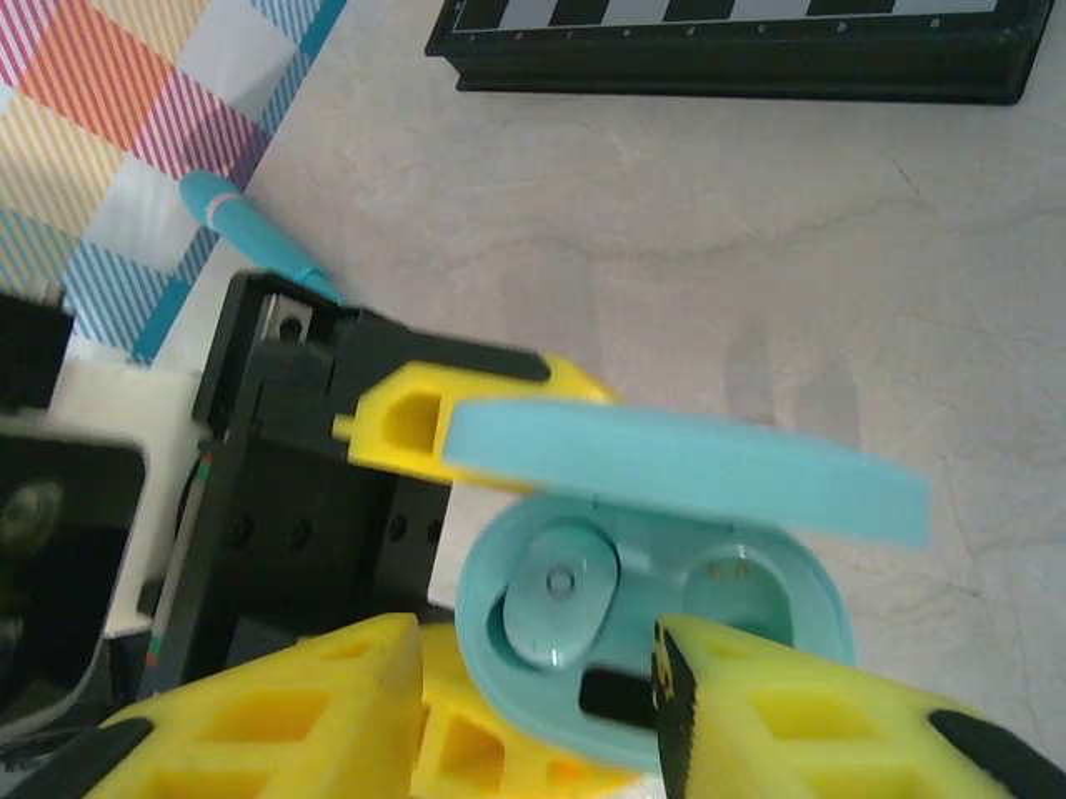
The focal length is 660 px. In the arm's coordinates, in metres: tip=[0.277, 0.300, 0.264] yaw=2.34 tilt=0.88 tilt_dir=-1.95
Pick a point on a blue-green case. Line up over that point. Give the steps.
Blue-green case: at (668, 556)
Where the gripper would land: (549, 647)
Offset right in the picture ≈ 0.017 m
Offset up in the picture ≈ 0.012 m
Picture right, in the arm's axes = (cos(yaw), sin(yaw)) = (cos(2.34), sin(2.34)) = (-0.696, 0.718)
Picture up, in the arm's axes = (-sin(yaw), cos(yaw)) = (-0.718, -0.696)
Move = offset right × picture right + offset up × picture up = 0.017 × (-0.696, 0.718) + 0.012 × (-0.718, -0.696) = (-0.020, 0.004) m
Target = tip + move = (0.277, 0.300) + (-0.020, 0.004) = (0.257, 0.304) m
Length of the move = √((-0.020)² + 0.004²) = 0.02040 m
Lined up before moving (within 0.02 m)? 0.02040 ≥ 0.02, so no
